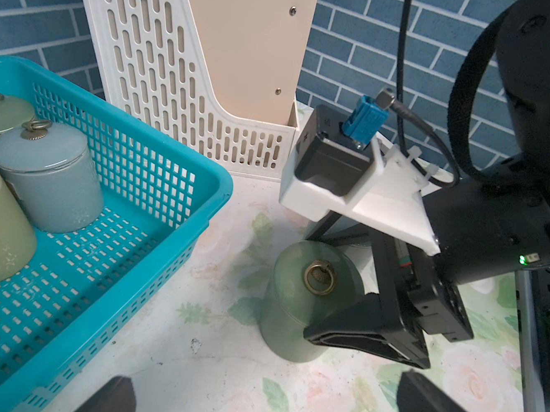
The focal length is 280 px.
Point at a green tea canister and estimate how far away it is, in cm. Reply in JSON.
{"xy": [289, 299], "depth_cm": 21.9}
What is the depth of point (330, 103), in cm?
66.2
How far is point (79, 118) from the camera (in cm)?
32.5
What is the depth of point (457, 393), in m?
0.28
